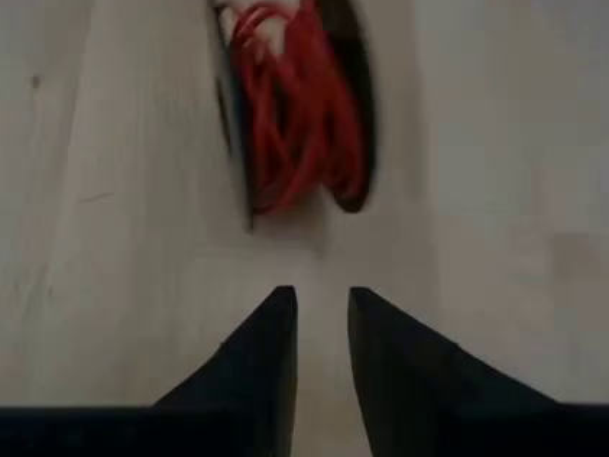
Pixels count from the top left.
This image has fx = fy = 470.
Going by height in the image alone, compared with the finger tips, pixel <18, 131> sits higher.
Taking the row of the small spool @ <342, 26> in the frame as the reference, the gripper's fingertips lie below it.
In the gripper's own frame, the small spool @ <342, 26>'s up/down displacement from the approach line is 6 cm up.
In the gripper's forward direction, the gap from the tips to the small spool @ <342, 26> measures 5 cm.
